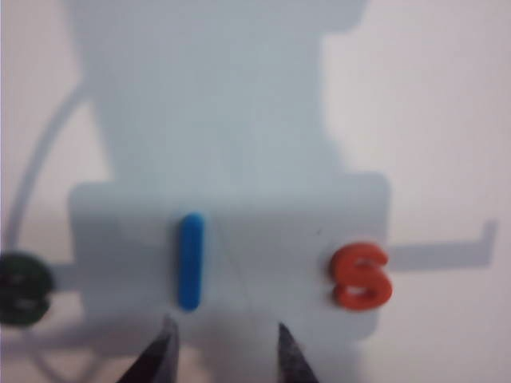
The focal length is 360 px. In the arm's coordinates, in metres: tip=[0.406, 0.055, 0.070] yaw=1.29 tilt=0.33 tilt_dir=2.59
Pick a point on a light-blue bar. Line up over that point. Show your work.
Light-blue bar: at (189, 258)
Spot straight below the gripper: (228, 275)
Offset right in the picture ≈ -0.012 m
Offset up in the picture ≈ 0.009 m
Picture right, in the arm's axes = (cos(yaw), sin(yaw)) = (cos(1.29), sin(1.29)) = (0.277, 0.961)
Picture up, in the arm's axes = (-sin(yaw), cos(yaw)) = (-0.961, 0.277)
Move = offset right × picture right + offset up × picture up = -0.012 × (0.277, 0.961) + 0.009 × (-0.961, 0.277) = (-0.012, -0.009) m
Target = tip + move = (0.406, 0.055) + (-0.012, -0.009) = (0.394, 0.046) m
Distance to move = √((-0.012)² + (-0.009)²) = 0.015 m
Already lined up (within 0.02 m)? 0.015 < 0.02, so yes
